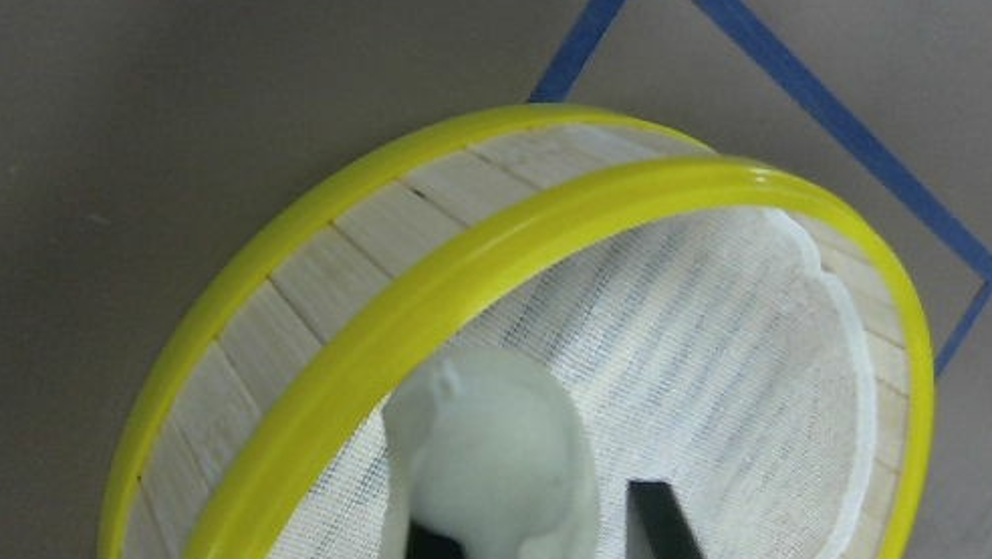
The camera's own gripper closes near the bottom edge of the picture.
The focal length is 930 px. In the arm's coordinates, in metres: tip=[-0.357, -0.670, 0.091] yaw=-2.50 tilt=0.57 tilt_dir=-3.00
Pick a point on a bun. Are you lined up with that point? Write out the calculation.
Bun: pixel (486, 475)
Where the gripper would land: (543, 540)
Gap right in the picture ≈ -0.012 m
Gap up in the picture ≈ 0.018 m
Picture right, in the arm's axes = (cos(yaw), sin(yaw)) = (cos(-2.50), sin(-2.50)) = (-0.801, -0.598)
Picture up, in the arm's axes = (-sin(yaw), cos(yaw)) = (0.598, -0.801)
Move = gap right · picture right + gap up · picture up = -0.012 · (-0.801, -0.598) + 0.018 · (0.598, -0.801) = (0.020, -0.007) m
Target = tip + move = (-0.357, -0.670) + (0.020, -0.007) = (-0.337, -0.677) m
Length of the move = √(0.020² + (-0.007)²) = 0.021 m
Lined up (within 0.02 m)? 0.021 ≥ 0.02, so no
